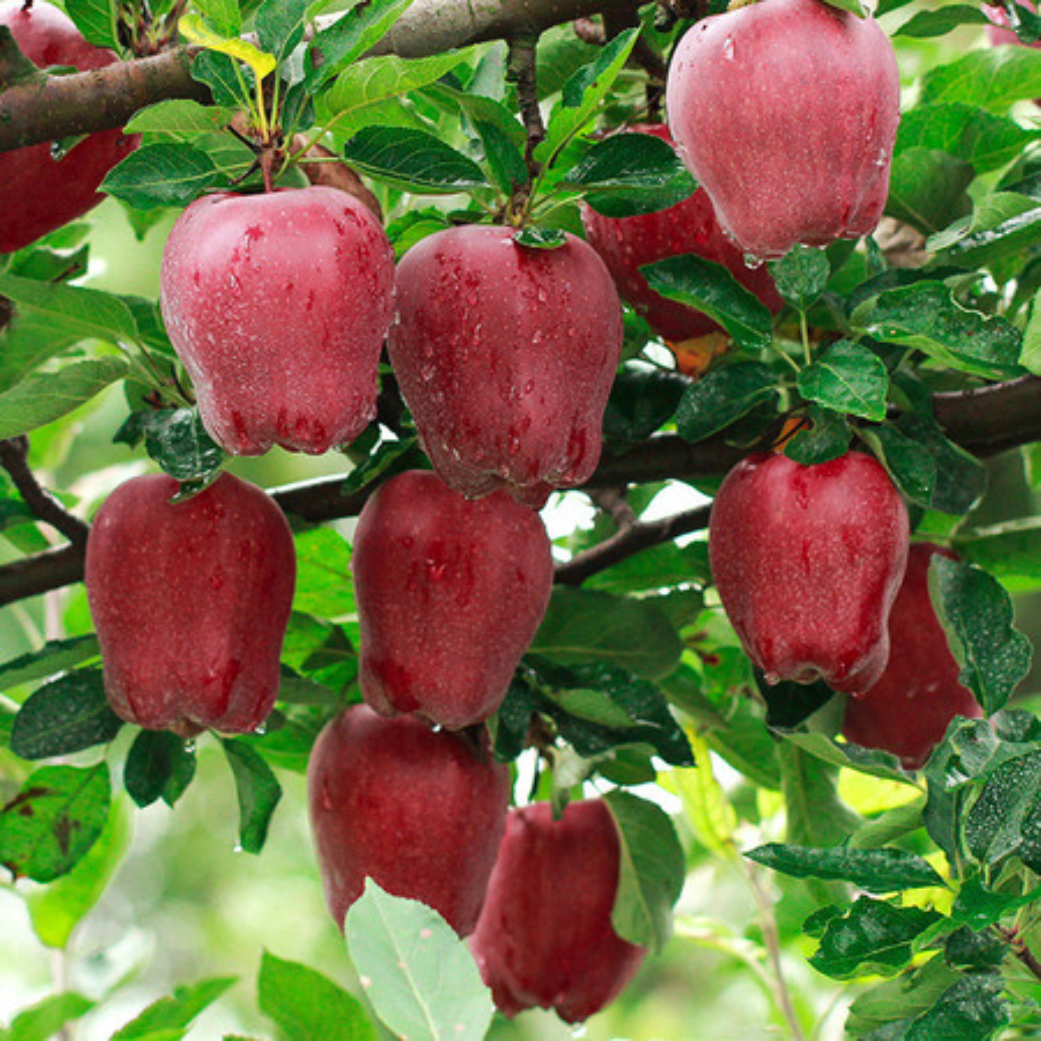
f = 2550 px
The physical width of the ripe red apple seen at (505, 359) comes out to 71 mm.
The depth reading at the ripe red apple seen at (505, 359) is 791 mm.
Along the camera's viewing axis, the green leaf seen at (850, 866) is 792 mm out.
